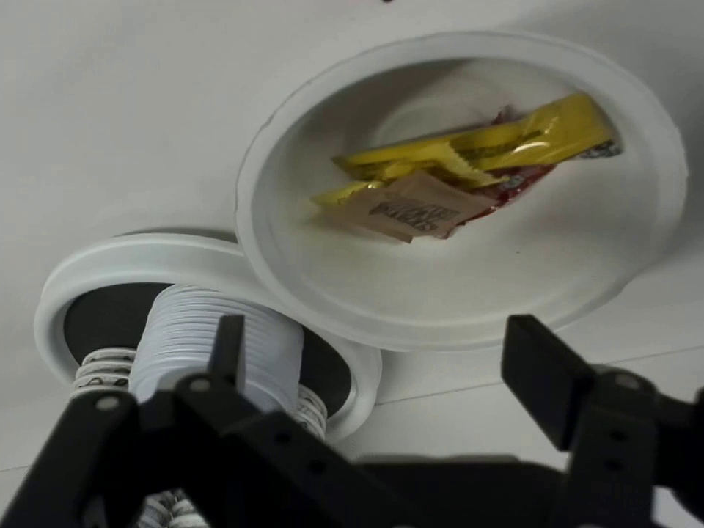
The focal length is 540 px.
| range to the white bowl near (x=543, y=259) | 0.232 metres |
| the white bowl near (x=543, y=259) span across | 0.146 metres |
